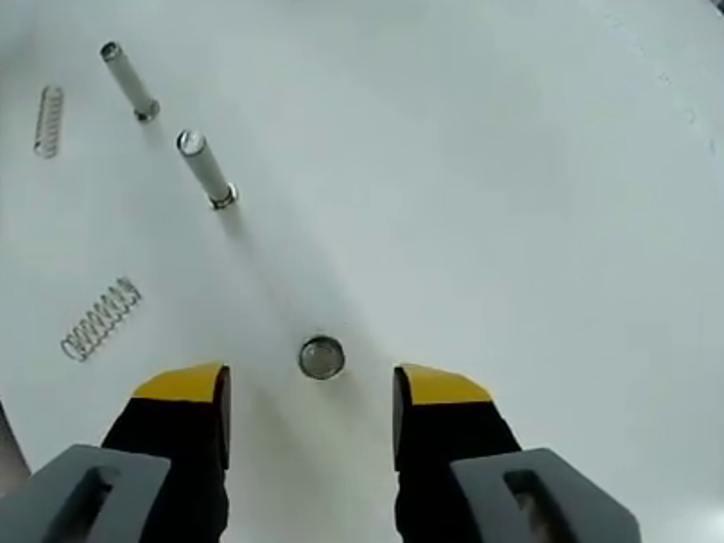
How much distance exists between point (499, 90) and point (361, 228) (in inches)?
5.40

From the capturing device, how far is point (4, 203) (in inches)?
6.34

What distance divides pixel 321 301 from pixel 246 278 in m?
0.038

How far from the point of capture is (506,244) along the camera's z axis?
196 mm

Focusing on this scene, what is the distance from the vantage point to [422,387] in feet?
0.308

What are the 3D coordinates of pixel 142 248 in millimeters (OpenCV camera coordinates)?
(-111, -9, 171)

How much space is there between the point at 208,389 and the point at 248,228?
0.349 ft

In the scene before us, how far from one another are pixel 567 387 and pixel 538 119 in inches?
6.58

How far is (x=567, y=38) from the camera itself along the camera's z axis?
0.247 meters

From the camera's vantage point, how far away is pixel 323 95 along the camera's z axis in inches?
7.94

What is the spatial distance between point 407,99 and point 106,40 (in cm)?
22.6

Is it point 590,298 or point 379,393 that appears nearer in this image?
point 379,393

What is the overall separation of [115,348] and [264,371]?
77 millimetres

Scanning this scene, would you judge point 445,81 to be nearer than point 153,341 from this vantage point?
No

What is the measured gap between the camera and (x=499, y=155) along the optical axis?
0.683 ft

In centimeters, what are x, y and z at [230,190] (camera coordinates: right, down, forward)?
(-6.5, -4.0, 17.8)

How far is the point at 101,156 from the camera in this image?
0.177 m

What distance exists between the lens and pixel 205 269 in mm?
174

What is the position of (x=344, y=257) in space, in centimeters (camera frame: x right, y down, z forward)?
(-0.8, -0.7, 18.4)

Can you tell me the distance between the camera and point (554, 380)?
18.4 centimetres
